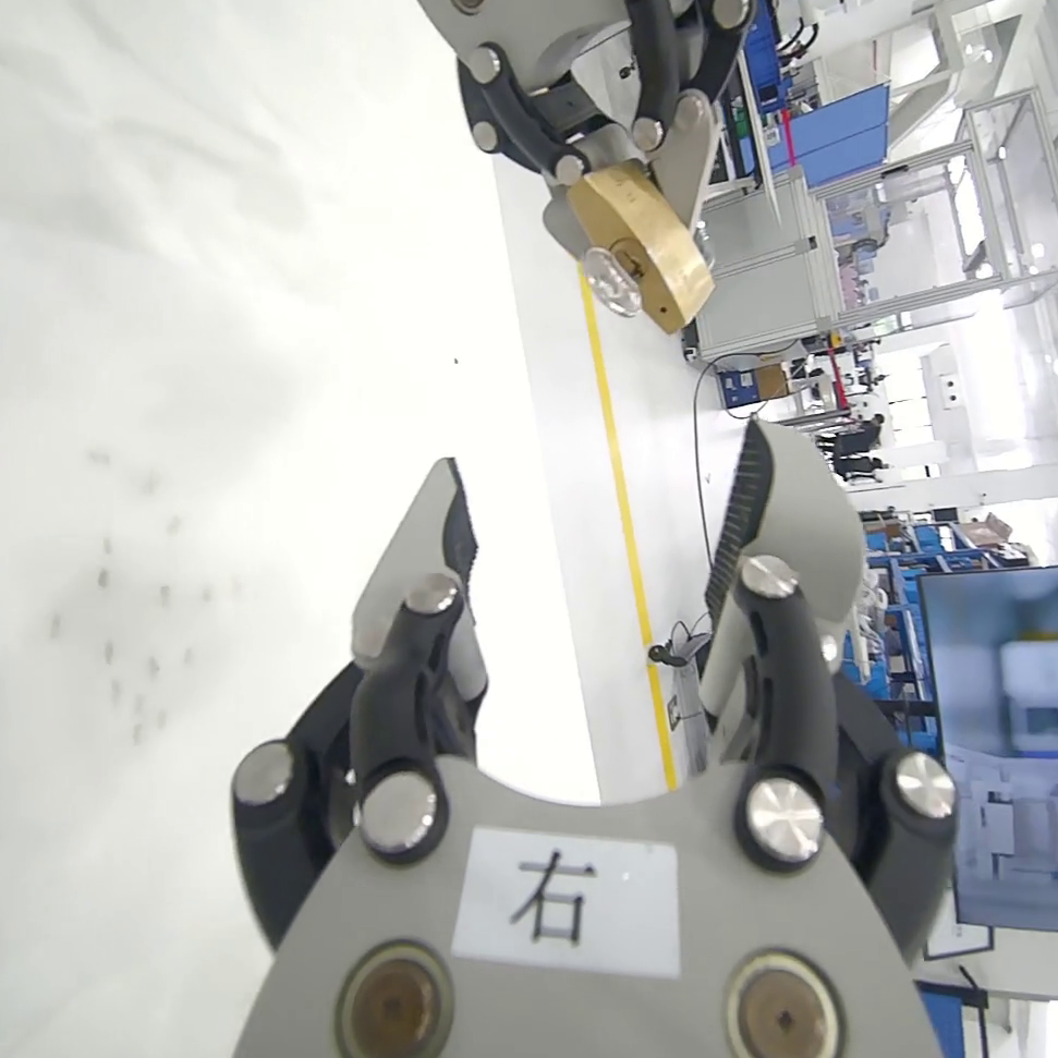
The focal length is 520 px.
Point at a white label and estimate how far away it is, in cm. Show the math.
Position in the image: (545, 899)
Endpoints: (462, 892), (678, 912)
Span in pixels = √((678 - 462)² + (912 - 892)²) = 217 px
Physical span ≈ 2.3 cm
Depth = focal length × physical span / span in pixels = 520 × 2.3 / 217 = 5.5 cm
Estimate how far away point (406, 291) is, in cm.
36.0
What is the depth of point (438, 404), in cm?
37.3
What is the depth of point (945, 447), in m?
5.97
